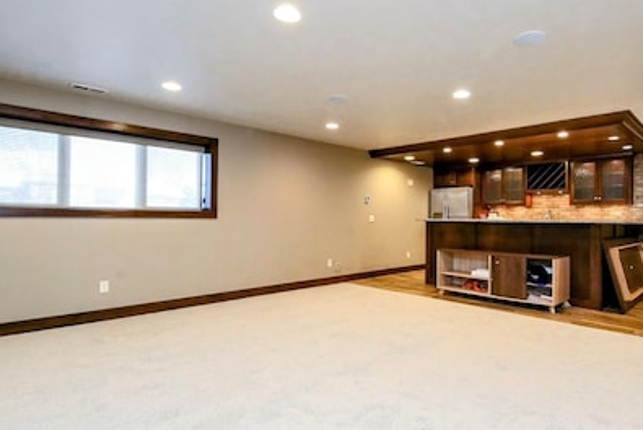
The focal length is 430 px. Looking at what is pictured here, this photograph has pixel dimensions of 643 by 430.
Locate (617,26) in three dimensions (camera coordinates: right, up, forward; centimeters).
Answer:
(194, 123, 256)

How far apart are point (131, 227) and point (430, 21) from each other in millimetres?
3943

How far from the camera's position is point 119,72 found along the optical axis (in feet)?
13.2

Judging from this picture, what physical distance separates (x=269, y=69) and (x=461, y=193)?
5669 mm

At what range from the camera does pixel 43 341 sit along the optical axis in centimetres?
414

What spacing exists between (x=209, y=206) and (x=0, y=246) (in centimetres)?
207

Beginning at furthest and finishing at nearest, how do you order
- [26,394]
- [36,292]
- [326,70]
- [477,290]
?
[477,290] > [36,292] > [326,70] > [26,394]

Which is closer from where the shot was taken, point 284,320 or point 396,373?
point 396,373

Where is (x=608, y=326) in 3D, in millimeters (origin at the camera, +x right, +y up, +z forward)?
(2936, -1137, 4008)

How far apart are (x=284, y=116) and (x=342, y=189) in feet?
7.19

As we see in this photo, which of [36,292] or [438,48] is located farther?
[36,292]

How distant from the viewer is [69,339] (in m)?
4.17

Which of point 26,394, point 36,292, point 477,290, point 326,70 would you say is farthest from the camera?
point 477,290

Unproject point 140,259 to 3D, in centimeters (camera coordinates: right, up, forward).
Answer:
(-200, -51, 516)

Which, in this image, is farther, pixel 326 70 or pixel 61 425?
pixel 326 70

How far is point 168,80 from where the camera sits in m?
4.21

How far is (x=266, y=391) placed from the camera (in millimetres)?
2804

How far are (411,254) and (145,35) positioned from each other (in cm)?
649

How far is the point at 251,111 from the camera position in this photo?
17.0 feet

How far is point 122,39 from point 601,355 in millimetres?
4379

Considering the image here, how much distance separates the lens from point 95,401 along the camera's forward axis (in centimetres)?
278

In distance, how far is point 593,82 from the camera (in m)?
3.58

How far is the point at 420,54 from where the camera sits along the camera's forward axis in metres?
3.23
